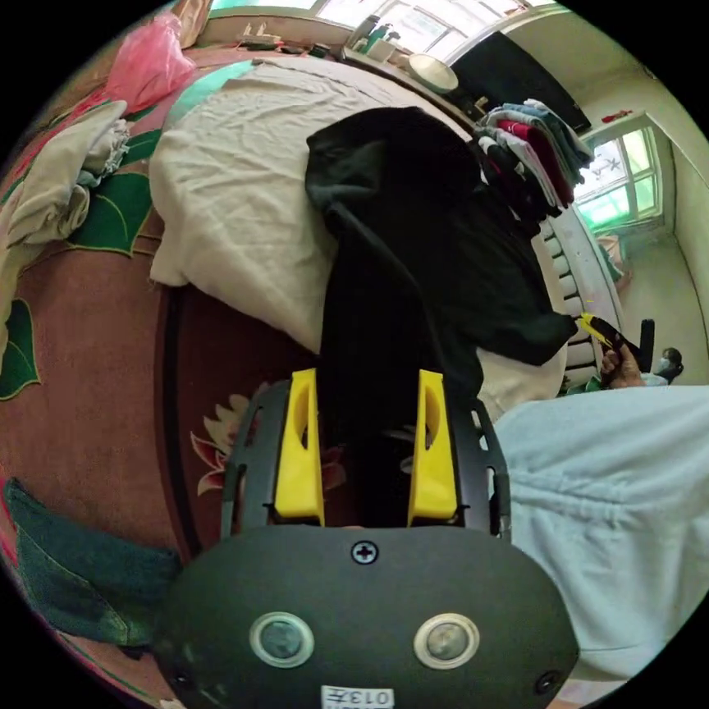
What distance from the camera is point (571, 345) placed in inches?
39.66

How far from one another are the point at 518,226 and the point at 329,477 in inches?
35.25

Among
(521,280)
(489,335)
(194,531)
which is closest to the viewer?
(194,531)

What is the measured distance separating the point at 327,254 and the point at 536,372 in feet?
1.640

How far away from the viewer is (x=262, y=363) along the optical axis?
26.9cm

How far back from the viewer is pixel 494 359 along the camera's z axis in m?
0.338

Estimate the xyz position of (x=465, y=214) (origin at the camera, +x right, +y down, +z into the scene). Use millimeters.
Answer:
(231, -304, 413)

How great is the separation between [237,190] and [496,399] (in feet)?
1.454

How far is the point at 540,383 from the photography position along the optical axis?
0.429 meters

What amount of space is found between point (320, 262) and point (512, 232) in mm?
652

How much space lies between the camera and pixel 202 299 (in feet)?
0.819

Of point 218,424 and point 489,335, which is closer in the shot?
point 218,424

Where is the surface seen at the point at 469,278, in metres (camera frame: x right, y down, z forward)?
(0.191, -0.131, 0.350)

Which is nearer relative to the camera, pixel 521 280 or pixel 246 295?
pixel 246 295

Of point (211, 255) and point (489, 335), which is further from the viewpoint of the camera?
point (489, 335)

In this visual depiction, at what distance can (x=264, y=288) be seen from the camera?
0.199 meters

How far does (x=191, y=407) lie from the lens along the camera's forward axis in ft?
0.726

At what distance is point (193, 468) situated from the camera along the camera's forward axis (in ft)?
0.671

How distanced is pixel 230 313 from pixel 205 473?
19.0cm

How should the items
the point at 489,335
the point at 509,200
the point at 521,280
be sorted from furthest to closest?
1. the point at 509,200
2. the point at 521,280
3. the point at 489,335

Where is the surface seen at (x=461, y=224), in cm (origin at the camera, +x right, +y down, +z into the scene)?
(20.6, -26.1, 39.2)

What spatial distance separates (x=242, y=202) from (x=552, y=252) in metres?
1.708

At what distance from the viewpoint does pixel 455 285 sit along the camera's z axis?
0.328 m
